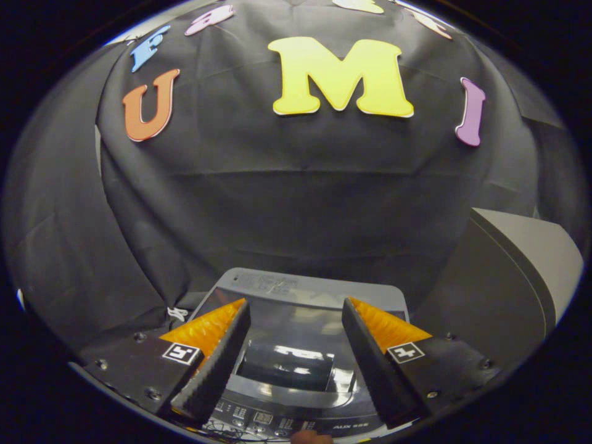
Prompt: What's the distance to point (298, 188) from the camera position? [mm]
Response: 346 mm

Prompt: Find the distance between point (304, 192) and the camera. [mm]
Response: 348 mm

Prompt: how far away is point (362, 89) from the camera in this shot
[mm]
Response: 227 mm

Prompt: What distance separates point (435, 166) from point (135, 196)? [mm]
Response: 722 mm

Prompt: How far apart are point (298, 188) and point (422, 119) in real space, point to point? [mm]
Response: 275 mm

